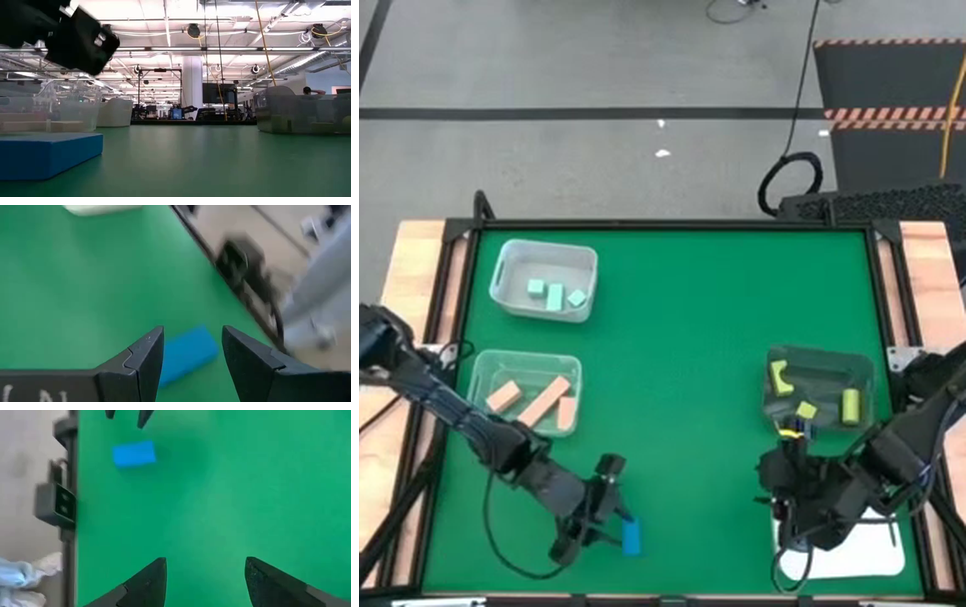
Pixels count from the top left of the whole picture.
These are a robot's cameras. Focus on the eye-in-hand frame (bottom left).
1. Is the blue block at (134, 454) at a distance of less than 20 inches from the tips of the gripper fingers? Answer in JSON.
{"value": true}
